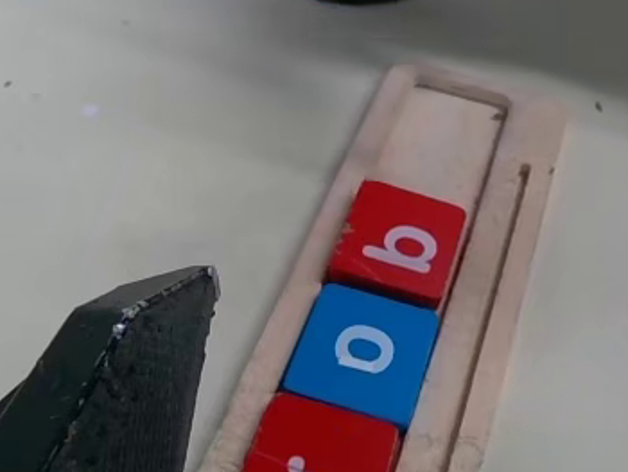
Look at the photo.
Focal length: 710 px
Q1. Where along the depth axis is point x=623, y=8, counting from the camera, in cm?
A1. 24.9

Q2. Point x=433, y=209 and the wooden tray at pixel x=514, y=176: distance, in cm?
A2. 3.1

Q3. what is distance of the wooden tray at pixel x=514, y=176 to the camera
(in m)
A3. 0.205

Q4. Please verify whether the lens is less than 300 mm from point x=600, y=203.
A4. Yes.

